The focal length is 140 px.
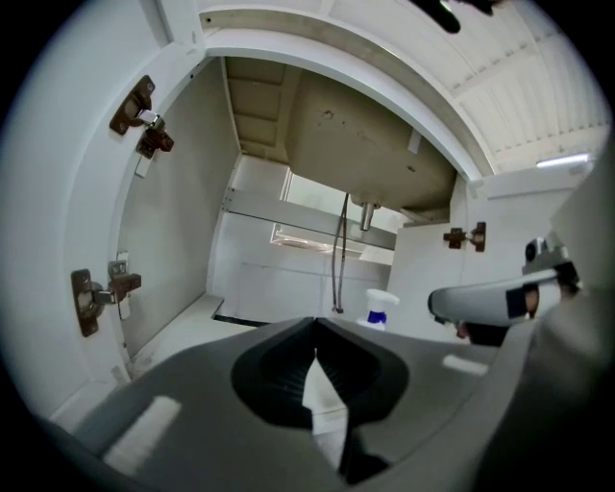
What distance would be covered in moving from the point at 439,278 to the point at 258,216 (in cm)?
56.2

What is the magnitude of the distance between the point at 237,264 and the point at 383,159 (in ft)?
1.814

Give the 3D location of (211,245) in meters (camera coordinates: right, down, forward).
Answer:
(-0.321, -0.002, 0.422)

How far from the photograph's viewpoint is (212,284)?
18.38 inches

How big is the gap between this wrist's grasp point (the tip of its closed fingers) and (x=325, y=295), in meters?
0.523

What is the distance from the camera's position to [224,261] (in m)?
0.493

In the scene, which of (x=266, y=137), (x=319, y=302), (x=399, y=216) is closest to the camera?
(x=266, y=137)

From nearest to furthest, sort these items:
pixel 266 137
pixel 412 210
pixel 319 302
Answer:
pixel 266 137, pixel 412 210, pixel 319 302

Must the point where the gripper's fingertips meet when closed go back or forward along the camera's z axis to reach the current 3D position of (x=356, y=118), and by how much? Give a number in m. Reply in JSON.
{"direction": "forward", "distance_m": 0.079}

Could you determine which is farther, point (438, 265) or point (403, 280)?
point (403, 280)

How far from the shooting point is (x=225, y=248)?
1.610ft

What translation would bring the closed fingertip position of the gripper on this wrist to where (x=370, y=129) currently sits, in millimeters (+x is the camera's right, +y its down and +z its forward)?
(98, -258, 92)

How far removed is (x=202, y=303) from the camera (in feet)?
1.101

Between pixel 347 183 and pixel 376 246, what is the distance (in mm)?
350

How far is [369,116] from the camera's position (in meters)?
0.183

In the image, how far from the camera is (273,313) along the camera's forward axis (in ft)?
1.802

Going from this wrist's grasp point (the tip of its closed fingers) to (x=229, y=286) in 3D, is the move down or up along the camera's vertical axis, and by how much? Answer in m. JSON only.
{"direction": "down", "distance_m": 0.103}

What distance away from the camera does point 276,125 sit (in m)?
0.322

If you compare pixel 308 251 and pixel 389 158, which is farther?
pixel 308 251

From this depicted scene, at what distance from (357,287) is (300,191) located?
0.510 meters

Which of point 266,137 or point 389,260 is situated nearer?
point 266,137

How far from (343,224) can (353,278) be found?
0.824 ft

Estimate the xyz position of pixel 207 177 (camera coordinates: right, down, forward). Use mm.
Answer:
(-247, -166, 287)

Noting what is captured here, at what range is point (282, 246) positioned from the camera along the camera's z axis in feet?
1.798

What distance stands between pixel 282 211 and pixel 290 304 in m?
0.367

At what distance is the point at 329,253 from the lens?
1.966ft

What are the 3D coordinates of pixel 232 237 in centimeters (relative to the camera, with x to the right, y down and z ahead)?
(-28.7, -3.0, 49.6)
